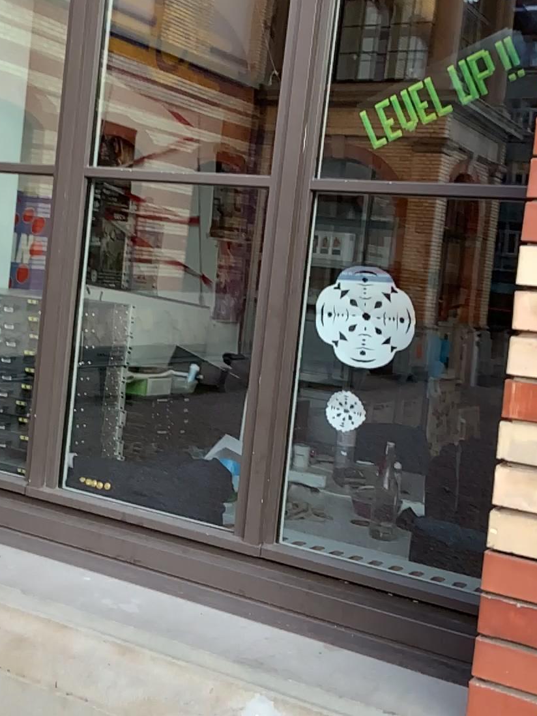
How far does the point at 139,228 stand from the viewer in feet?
14.7

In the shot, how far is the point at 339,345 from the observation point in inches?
85.9

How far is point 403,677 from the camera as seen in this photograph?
1880 millimetres

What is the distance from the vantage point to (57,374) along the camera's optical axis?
7.88 feet

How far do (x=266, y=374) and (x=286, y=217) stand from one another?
1.07ft

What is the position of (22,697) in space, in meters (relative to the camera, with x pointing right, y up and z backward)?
(-0.48, -0.66, -2.03)

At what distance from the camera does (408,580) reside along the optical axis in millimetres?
2083

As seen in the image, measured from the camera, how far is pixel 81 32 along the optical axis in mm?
2317

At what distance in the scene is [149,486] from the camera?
240 centimetres

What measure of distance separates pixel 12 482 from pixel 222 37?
301 cm

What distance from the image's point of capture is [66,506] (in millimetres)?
2406

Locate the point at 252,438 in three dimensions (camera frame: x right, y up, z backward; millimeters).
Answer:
(-35, -167, -2179)

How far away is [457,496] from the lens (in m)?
3.26

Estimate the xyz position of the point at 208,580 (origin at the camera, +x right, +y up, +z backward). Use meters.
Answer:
(-0.13, -0.46, -2.19)
